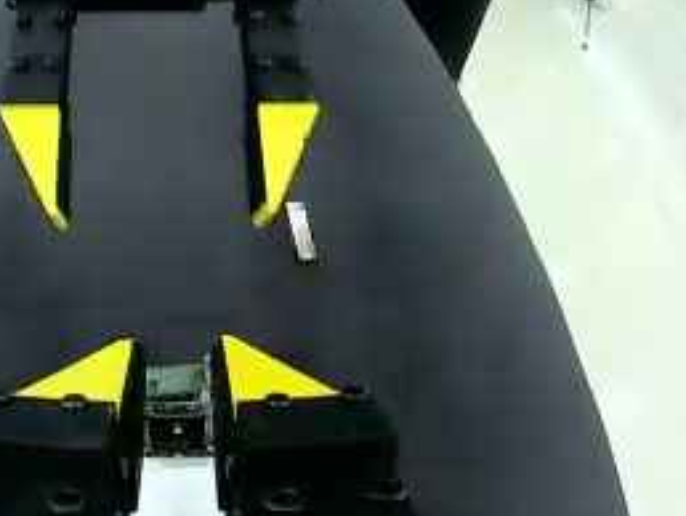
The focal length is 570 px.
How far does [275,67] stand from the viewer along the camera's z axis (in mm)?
182

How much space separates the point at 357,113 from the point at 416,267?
17.0cm

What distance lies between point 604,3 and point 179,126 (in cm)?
296.2

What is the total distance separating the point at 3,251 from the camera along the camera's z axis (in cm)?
36.5

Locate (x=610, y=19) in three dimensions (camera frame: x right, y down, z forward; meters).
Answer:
(1.488, -1.131, 2.557)

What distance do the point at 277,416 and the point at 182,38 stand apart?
0.523 meters

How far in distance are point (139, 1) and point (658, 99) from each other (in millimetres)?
2662

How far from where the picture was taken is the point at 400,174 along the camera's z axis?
19.78 inches

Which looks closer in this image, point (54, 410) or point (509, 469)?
point (54, 410)

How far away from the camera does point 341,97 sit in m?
0.538

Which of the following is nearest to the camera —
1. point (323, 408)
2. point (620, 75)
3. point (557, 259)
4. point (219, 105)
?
point (323, 408)

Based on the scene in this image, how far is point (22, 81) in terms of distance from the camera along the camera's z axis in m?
0.153

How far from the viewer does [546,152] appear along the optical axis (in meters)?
1.828

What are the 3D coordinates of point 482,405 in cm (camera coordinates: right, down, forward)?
(10.8, 11.2, 40.7)

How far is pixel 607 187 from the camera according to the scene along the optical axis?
71.93 inches

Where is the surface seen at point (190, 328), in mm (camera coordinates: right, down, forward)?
(-104, 51, 381)

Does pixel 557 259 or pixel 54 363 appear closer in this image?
pixel 54 363

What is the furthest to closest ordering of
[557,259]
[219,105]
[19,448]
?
1. [557,259]
2. [219,105]
3. [19,448]

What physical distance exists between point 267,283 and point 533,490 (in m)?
0.260

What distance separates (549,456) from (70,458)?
40.1 centimetres

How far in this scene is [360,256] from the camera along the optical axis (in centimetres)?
44.7

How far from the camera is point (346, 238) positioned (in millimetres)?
454

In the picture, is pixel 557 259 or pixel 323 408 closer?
pixel 323 408
